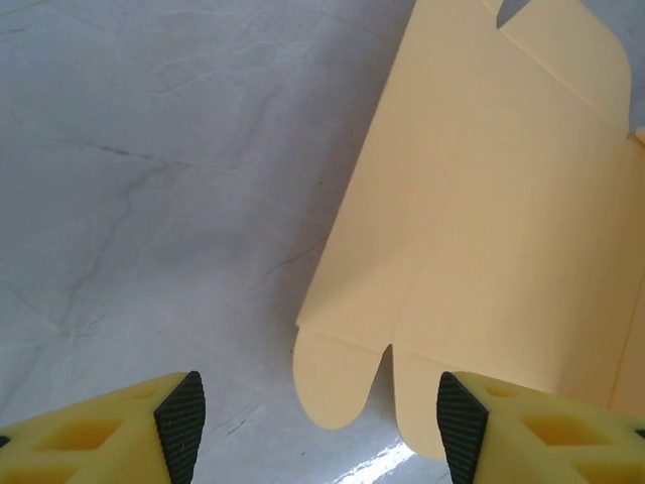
**Question:** What is the distance that the fingertips are from the paper box at column 484, row 232? No need to be exact.
**Answer:** 12 cm

